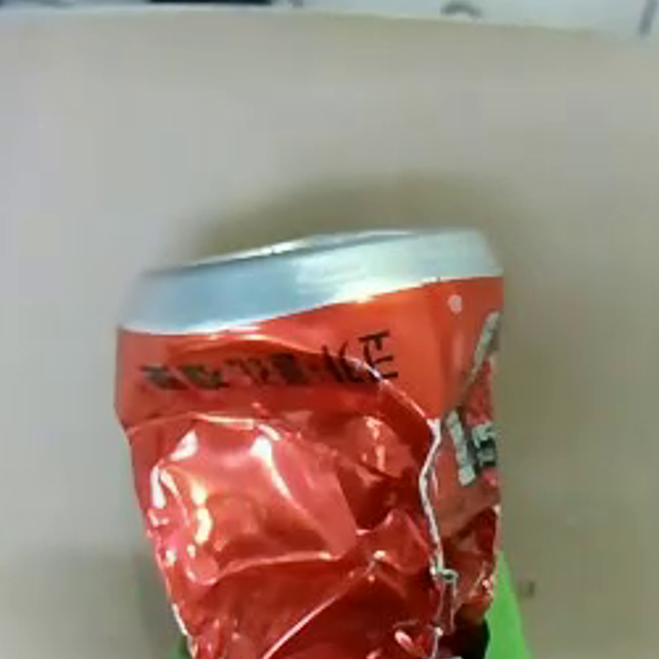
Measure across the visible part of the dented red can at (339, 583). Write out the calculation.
Physical span ≈ 4.3 cm
Opposite edges: (167, 583), (491, 583)
Span in the image = 491 - 167 = 324 px
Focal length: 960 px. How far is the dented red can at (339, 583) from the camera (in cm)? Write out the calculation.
Distance = focal length · physical span / span in the image = 960 · 4.3 / 324 = 12.7 cm
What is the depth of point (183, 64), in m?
0.135
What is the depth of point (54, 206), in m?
0.142
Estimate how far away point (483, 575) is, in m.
0.126
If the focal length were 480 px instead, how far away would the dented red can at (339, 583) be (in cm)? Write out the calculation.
Distance = focal length · physical span / span in the image = 480 · 4.3 / 324 = 6.4 cm
